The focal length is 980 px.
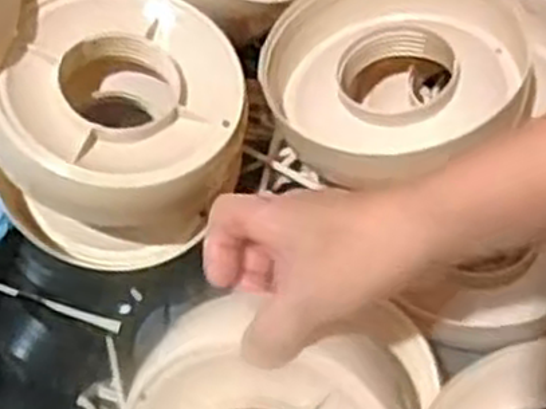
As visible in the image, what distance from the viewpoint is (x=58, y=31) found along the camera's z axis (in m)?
0.610

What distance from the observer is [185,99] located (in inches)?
23.98

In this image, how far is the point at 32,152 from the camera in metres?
0.579

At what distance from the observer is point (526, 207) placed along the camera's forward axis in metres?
0.408

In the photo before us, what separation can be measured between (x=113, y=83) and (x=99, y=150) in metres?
0.074

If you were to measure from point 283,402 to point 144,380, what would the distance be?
0.074 m

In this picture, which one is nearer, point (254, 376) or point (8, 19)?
point (254, 376)

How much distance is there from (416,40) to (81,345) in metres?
0.303

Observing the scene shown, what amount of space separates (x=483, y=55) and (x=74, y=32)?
10.05 inches

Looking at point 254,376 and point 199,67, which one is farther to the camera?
point 199,67

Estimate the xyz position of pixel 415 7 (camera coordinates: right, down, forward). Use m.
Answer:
(0.090, -0.124, 0.630)

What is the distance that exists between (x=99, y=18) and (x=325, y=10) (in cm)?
14.1

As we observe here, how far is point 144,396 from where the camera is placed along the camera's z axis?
49.6 cm

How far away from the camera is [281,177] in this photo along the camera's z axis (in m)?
0.683

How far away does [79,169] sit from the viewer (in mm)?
575

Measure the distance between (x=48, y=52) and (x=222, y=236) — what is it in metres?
0.186

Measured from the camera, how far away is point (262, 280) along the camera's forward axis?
507 millimetres

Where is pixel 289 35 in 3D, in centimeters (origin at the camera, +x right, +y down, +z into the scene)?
(1.1, -10.8, 64.2)

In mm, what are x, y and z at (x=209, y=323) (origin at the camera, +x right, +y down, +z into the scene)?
(-32, 61, 495)

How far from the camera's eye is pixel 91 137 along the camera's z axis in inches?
23.10
